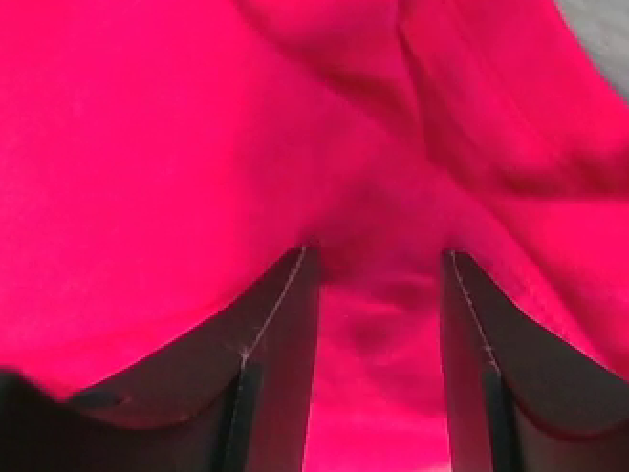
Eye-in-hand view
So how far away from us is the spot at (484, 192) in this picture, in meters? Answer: roughly 0.149 meters
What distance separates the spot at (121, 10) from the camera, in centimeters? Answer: roughly 13.5 centimeters
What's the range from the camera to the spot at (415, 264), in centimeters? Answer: roughly 15.7 centimeters
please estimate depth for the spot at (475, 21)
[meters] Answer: roughly 0.135 meters
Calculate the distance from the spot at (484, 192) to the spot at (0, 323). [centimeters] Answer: roughly 10.3 centimeters
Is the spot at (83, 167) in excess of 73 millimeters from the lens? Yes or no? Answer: yes
